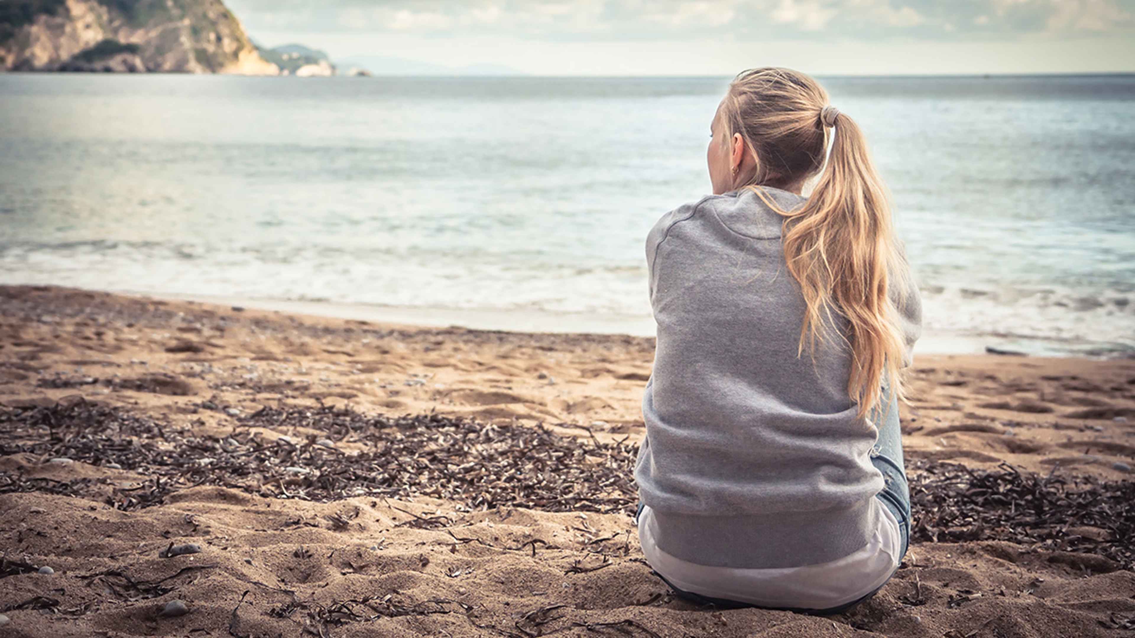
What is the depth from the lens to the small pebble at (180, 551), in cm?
239.3
